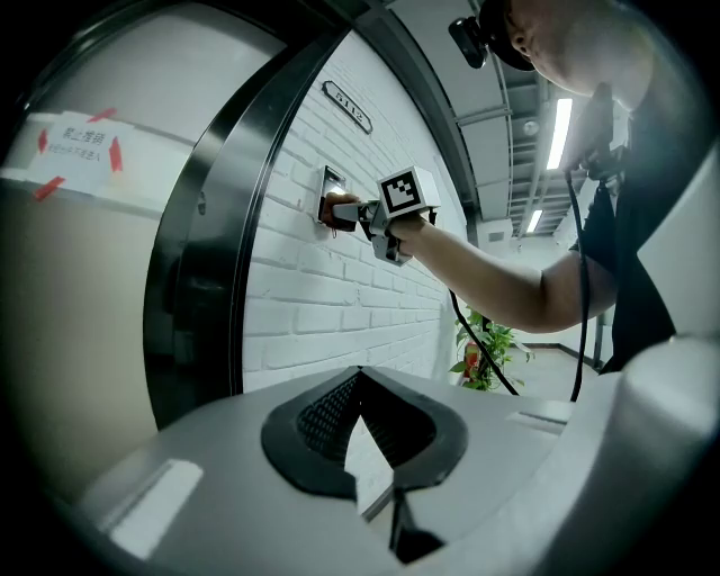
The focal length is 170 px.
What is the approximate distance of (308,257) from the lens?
0.355 m

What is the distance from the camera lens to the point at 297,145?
319 millimetres

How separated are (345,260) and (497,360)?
1.495 metres

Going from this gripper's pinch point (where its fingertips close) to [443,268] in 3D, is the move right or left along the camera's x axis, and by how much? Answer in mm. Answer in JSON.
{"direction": "right", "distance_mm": 124}

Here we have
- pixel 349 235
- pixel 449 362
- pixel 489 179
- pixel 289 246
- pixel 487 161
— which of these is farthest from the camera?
pixel 489 179

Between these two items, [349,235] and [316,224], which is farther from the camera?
[349,235]

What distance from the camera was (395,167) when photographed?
71.2cm

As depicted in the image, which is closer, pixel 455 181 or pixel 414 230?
pixel 414 230

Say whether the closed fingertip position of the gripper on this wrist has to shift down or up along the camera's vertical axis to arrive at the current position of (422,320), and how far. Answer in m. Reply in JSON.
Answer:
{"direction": "down", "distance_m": 0.130}

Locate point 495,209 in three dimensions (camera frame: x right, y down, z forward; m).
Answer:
(2.890, -1.648, 2.903)

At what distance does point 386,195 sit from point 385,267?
36.4 centimetres

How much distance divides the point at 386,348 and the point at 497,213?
4237 mm

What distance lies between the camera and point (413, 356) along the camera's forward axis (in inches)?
31.14

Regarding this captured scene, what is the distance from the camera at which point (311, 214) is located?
1.177ft

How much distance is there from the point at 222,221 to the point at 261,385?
0.284 meters

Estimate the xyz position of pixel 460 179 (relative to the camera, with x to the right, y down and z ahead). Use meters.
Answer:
(1.941, -2.087, 2.707)

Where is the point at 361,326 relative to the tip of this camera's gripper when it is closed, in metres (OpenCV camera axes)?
(-0.006, 0.066, 0.379)

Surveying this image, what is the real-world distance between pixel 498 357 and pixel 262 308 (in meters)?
1.598

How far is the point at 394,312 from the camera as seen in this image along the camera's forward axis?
2.095 feet

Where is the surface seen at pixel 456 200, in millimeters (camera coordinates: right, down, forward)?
(1432, -1290, 2203)

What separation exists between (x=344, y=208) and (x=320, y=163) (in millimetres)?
193

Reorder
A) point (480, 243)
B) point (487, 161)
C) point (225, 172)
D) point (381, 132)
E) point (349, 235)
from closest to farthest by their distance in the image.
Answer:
point (225, 172) < point (349, 235) < point (381, 132) < point (487, 161) < point (480, 243)

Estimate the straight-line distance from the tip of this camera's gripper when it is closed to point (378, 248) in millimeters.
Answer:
244

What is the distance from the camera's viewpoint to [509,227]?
309.4cm

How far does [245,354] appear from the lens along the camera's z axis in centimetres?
24.7

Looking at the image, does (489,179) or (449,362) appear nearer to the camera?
(449,362)

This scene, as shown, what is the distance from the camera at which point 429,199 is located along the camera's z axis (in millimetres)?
230
